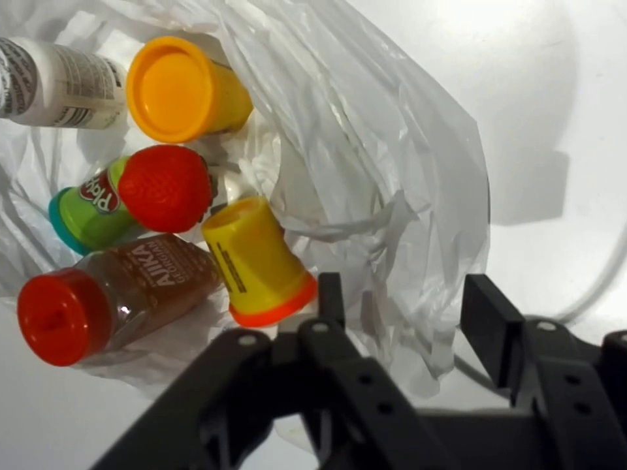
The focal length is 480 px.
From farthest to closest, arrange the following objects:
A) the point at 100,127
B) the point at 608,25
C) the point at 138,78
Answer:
the point at 100,127
the point at 138,78
the point at 608,25

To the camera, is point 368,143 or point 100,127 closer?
point 368,143

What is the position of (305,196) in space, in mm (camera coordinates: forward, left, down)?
(215, 3, -17)

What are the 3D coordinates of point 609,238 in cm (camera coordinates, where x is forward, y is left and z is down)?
(22.4, -13.9, 0.2)

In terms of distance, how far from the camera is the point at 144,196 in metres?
0.230

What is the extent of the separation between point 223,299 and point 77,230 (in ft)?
0.313

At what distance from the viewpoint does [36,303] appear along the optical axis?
8.59 inches

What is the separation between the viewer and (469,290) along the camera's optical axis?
0.162m

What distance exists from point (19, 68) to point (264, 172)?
0.132 metres

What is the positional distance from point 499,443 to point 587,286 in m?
0.175

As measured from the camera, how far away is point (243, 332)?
0.389 ft

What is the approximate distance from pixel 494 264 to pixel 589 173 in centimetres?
6.1

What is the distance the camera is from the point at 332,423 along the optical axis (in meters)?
0.099

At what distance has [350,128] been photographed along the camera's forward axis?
0.724 feet

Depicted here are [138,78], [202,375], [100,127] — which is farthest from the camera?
[100,127]

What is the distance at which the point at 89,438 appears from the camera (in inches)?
15.16

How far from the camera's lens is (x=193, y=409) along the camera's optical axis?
0.094 m

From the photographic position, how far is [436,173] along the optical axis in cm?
21.6

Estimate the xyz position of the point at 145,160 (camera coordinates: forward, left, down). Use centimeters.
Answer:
(23.3, 8.1, -3.6)

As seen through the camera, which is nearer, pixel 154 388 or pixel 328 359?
pixel 328 359

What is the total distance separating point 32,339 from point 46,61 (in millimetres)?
143

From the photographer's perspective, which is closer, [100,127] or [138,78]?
[138,78]

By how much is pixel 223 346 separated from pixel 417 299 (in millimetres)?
133
